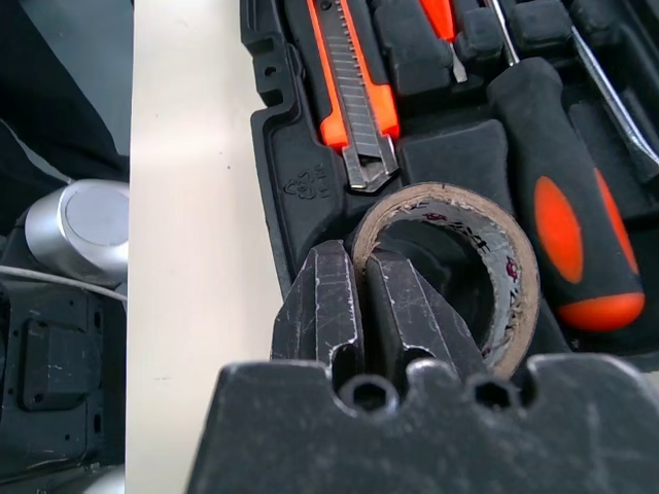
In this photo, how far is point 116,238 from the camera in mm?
331

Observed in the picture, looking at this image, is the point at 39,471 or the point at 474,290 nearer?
the point at 474,290

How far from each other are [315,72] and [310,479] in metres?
0.148

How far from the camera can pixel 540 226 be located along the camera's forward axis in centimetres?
12.0

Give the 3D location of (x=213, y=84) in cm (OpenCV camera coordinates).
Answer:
(-5.5, -7.4, 19.3)

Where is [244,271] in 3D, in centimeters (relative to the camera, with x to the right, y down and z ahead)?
(-3.2, 1.2, 15.5)

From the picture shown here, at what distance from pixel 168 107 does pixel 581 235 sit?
0.584 feet

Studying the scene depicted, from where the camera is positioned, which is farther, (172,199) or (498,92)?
(172,199)

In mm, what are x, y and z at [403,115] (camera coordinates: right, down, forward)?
(28, -48, 155)

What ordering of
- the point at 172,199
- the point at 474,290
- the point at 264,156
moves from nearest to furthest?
1. the point at 474,290
2. the point at 264,156
3. the point at 172,199

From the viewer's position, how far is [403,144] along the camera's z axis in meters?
0.141

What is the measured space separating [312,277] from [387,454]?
0.040 meters

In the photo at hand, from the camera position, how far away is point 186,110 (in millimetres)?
190

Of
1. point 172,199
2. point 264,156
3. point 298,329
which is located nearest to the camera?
point 298,329

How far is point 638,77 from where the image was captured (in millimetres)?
136

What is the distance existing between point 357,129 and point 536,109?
0.059 metres

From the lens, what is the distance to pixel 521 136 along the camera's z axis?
13.1cm

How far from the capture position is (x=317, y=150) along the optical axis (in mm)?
142

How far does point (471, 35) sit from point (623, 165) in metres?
0.069

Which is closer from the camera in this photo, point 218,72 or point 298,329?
point 298,329

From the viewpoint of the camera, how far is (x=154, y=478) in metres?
0.133

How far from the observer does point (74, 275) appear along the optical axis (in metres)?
0.326

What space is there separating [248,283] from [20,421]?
189 mm
